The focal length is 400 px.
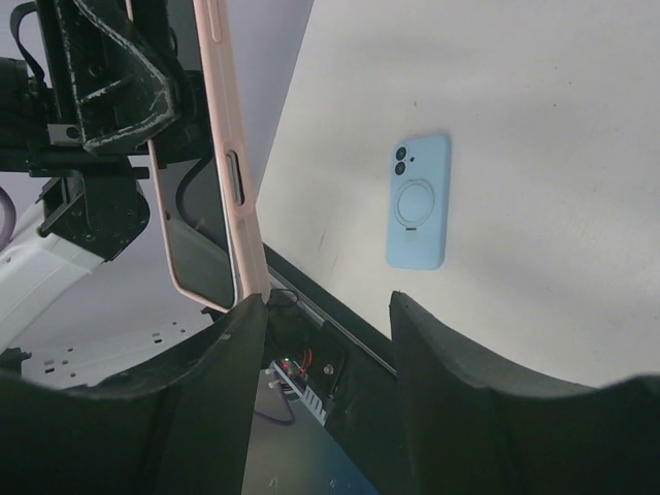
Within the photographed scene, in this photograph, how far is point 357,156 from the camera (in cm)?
54.8

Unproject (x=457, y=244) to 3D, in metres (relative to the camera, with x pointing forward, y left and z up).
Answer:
(0.423, -0.133, 0.009)

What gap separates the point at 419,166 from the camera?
0.456 meters

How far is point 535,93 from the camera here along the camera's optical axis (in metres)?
0.374

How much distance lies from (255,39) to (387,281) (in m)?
0.501

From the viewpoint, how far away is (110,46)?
19.6cm

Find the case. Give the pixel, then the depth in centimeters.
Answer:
[418, 202], 45.4 centimeters

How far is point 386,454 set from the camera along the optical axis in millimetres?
462

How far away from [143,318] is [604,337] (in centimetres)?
74.8

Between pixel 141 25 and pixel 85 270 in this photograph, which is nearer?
pixel 141 25

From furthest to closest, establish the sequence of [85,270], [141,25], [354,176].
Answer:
[354,176]
[85,270]
[141,25]

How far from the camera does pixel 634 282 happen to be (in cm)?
30.5

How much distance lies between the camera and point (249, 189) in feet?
0.483

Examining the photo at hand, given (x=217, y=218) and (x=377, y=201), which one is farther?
(x=377, y=201)

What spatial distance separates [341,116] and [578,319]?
402 mm

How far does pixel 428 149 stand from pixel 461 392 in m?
0.415

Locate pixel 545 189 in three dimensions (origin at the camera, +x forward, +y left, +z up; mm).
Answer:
(360, -193, 58)

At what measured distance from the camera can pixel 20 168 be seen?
27.1cm
